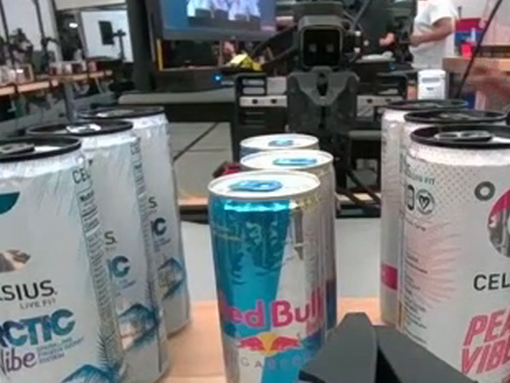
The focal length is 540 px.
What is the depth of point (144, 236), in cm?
31.8
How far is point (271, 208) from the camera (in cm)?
23.3
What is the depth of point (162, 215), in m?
0.364
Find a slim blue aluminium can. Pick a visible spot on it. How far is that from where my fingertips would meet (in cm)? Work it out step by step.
Where the fingertips would meet: pixel (369, 347), depth ≈ 11.0 cm
Slim blue aluminium can: pixel (266, 210), depth ≈ 23.3 cm
Forward = object depth − fingertip depth = 23.3 − 11.0 = 12.3 cm
Right of the fingertips ≈ -3.3 cm
Down from the fingertips ≈ -3.8 cm
Total distance = √(forward² + right² + down²) = √(12.3² + (-3.3)² + (-3.8)²) = 13.3 cm
